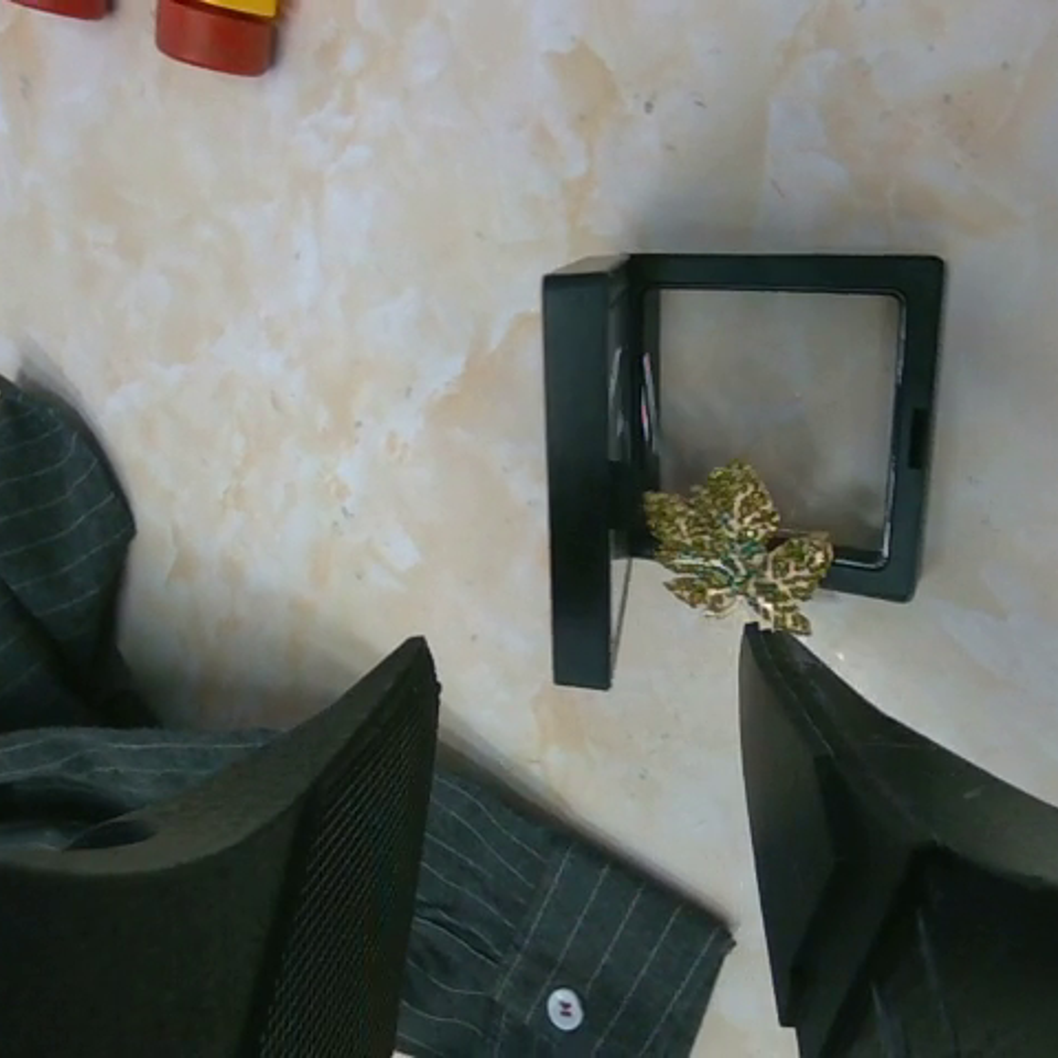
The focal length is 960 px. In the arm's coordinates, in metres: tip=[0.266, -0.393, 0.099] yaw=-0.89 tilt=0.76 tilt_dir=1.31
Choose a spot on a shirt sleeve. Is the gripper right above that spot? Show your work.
Shirt sleeve: at (567, 959)
Spot straight below the gripper: (750, 546)
Offset right in the image ≈ -0.055 m
Offset up in the image ≈ -0.139 m
Image right, in the arm's axes = (cos(yaw), sin(yaw)) = (cos(-0.89), sin(-0.89)) = (0.629, -0.777)
Image up, in the arm's axes = (-sin(yaw), cos(yaw)) = (0.777, 0.629)
Move = offset right × image right + offset up × image up = -0.055 × (0.629, -0.777) + (-0.139) × (0.777, 0.629) = (-0.143, -0.045) m
Goal = tip + move = (0.266, -0.393) + (-0.143, -0.045) = (0.123, -0.438) m
Length of the move = √((-0.143)² + (-0.045)²) = 0.150 m
Lined up (within 0.02 m)? 0.150 ≥ 0.02, so no
